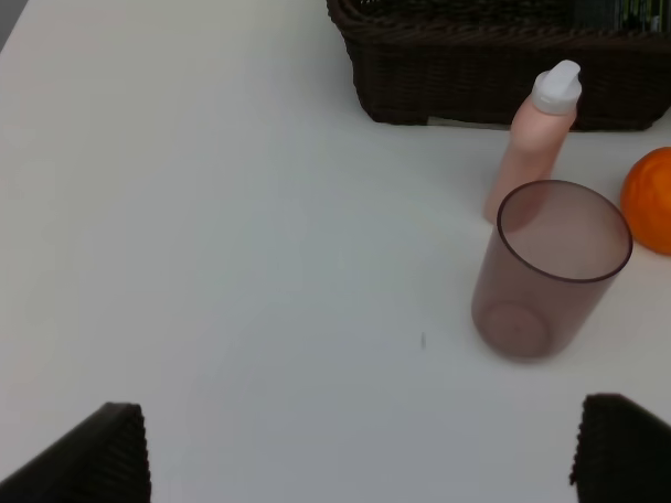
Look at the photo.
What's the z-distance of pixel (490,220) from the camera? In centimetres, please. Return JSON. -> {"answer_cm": 47.4}
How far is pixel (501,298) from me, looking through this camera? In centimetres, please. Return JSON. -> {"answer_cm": 36.8}
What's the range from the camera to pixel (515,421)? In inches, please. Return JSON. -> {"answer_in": 15.2}
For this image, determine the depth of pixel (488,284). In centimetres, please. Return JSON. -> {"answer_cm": 37.7}
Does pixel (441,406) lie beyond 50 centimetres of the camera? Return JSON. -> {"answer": false}
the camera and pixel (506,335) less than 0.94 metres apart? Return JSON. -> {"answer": true}
